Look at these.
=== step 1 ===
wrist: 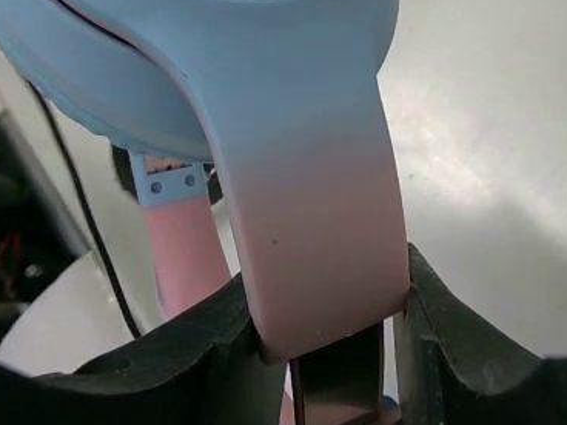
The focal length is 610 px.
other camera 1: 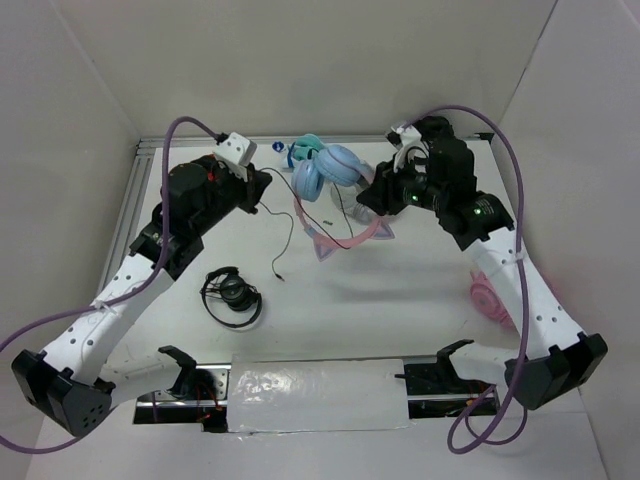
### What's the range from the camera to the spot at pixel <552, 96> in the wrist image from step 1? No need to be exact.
412 millimeters

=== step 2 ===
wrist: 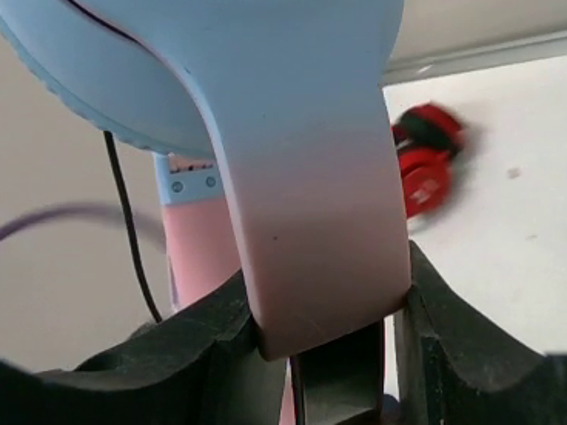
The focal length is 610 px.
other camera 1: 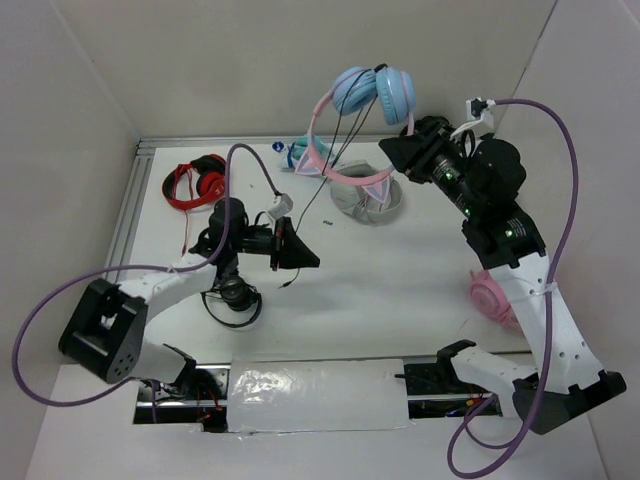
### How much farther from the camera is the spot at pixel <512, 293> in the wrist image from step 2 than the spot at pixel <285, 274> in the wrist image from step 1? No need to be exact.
520 millimeters

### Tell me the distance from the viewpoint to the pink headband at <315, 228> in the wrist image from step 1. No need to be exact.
97 millimeters

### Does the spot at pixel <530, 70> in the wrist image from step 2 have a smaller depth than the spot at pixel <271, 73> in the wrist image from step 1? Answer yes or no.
No

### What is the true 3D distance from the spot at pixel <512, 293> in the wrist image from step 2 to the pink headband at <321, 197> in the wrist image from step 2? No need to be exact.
579 millimeters

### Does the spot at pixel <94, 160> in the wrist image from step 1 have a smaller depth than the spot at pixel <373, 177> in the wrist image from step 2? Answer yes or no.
No

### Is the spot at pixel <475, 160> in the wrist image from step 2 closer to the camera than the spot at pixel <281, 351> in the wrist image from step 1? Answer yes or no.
No

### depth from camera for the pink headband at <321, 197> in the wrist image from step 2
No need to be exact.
94 millimeters

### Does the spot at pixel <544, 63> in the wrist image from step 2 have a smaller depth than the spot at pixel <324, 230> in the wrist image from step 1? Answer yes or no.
No

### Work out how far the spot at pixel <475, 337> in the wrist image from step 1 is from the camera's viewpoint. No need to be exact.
84 millimeters

